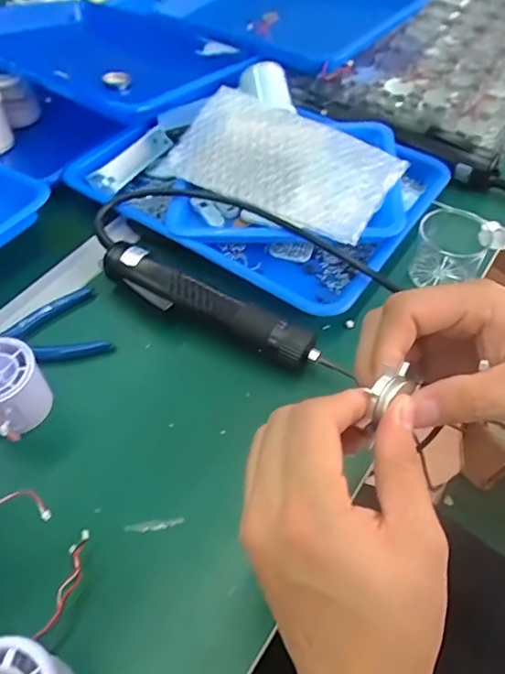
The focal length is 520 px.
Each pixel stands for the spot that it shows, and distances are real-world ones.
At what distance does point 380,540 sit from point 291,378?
208mm

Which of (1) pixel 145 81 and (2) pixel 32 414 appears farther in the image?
(1) pixel 145 81

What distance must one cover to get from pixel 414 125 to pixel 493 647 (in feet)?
1.739

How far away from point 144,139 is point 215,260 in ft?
0.752

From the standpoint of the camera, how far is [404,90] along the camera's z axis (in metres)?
0.614

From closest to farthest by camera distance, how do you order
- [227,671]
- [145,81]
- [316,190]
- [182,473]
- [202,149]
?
[227,671]
[182,473]
[316,190]
[202,149]
[145,81]

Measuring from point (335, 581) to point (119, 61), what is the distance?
2.594 ft

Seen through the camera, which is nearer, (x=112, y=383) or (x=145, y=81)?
(x=112, y=383)

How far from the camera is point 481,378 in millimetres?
257

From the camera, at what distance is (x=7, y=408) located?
367mm

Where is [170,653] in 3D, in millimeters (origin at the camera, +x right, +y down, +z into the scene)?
(-50, 193, 317)

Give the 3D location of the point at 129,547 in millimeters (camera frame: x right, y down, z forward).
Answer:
(-81, 138, 343)

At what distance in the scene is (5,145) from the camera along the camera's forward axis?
630 millimetres

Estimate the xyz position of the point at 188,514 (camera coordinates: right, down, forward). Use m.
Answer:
(-0.044, 0.122, 0.360)

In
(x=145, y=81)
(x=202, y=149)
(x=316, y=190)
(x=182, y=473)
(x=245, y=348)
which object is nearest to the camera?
(x=182, y=473)

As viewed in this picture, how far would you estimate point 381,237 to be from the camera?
473 mm

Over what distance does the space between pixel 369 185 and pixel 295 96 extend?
0.872ft

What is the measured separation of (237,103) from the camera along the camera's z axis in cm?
55.4

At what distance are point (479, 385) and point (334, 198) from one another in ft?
0.892

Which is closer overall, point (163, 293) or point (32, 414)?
point (32, 414)

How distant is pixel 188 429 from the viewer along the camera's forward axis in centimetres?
39.4

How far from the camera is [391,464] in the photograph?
23.3 centimetres

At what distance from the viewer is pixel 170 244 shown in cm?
49.0
